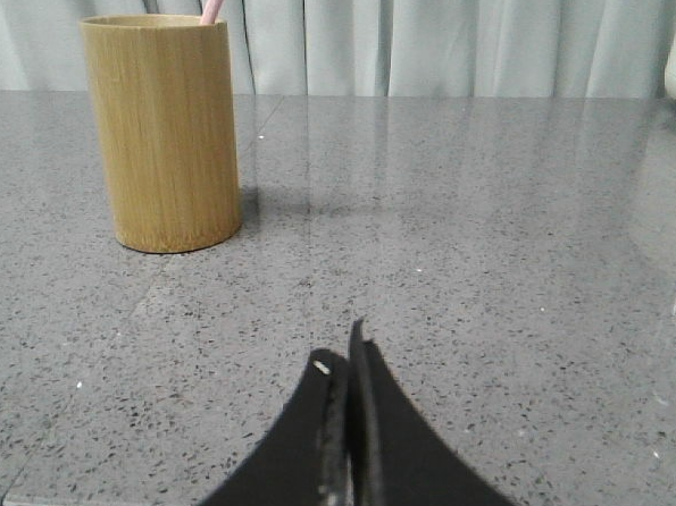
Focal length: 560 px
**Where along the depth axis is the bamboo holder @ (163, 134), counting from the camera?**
It's about 0.309 m away.

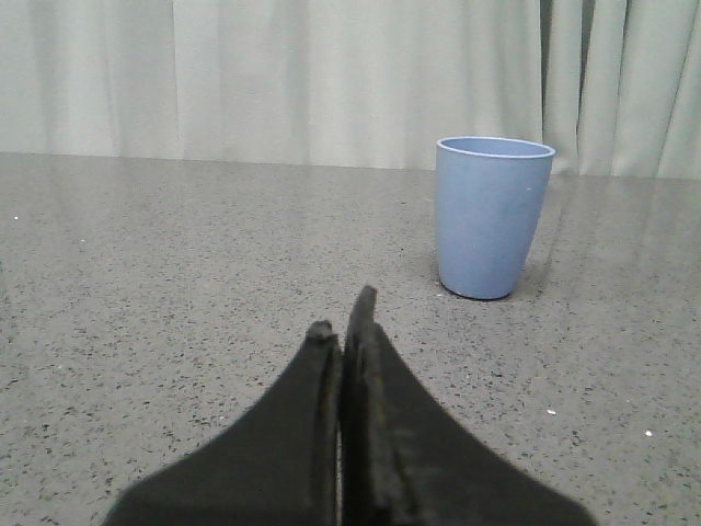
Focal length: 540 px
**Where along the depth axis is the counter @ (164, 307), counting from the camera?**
It's about 0.354 m away.

